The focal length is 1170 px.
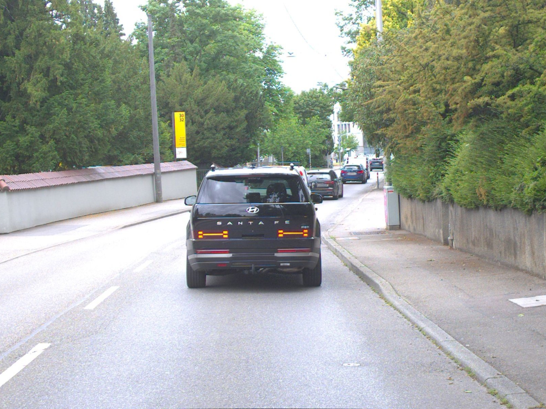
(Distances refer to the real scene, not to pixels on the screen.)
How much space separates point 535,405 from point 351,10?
6307 centimetres

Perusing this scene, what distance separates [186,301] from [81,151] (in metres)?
31.8

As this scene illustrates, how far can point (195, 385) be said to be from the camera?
8659 mm

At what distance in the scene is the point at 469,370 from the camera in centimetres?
937

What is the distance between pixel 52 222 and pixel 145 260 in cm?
1836

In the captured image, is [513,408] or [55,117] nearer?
[513,408]

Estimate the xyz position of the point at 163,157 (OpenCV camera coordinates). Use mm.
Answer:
(-6028, -2583, 64517)

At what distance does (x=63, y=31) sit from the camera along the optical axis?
143 feet

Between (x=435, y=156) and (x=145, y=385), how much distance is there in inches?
619

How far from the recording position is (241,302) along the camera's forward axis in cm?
1447

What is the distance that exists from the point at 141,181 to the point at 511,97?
3800 centimetres

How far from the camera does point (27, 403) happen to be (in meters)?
7.95

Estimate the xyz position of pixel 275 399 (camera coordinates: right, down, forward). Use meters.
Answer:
(0.02, 1.36, 8.20)

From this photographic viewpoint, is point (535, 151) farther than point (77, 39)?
No

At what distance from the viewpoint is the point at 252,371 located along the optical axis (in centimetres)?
932

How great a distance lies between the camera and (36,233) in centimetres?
3588

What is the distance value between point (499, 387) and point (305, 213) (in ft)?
22.8

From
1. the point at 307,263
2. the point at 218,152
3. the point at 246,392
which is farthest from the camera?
the point at 218,152

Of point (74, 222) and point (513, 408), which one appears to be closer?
point (513, 408)

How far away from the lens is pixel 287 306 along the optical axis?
13988 millimetres

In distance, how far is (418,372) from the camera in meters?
9.27

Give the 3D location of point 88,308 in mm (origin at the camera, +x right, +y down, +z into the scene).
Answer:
(-2176, 1226, 13799)

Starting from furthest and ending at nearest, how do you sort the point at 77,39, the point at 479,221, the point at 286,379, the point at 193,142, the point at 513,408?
the point at 193,142
the point at 77,39
the point at 479,221
the point at 286,379
the point at 513,408
